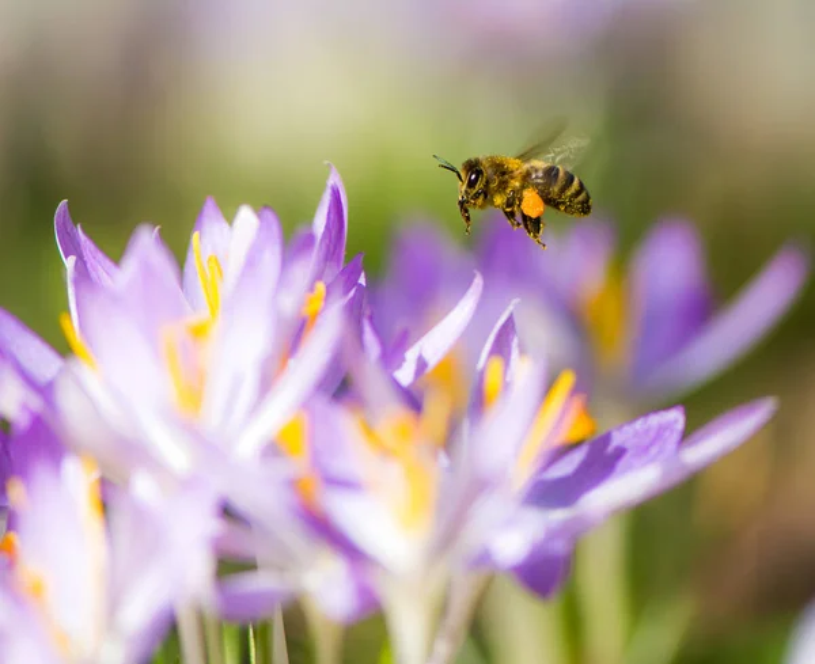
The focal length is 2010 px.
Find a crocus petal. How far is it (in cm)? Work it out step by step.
Pixel: (674, 466)
Opposite edges: (576, 520), (774, 406)
Size in the image = sqrt((774 - 576)^2 + (520 - 406)^2) = 228 px
Real size ≈ 2.1 cm
Depth = focal length * real size / size in the image = 2010 * 2.1 / 228 = 18.5 cm
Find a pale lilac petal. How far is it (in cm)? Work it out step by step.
Pixel: (245, 340)
Opposite edges: (223, 437), (272, 226)
Size in the image = sqrt((272 - 223)^2 + (437 - 226)^2) = 217 px
Real size ≈ 2.1 cm
Depth = focal length * real size / size in the image = 2010 * 2.1 / 217 = 19.5 cm
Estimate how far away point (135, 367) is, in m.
0.186
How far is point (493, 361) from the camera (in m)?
0.202
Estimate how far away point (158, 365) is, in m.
0.186
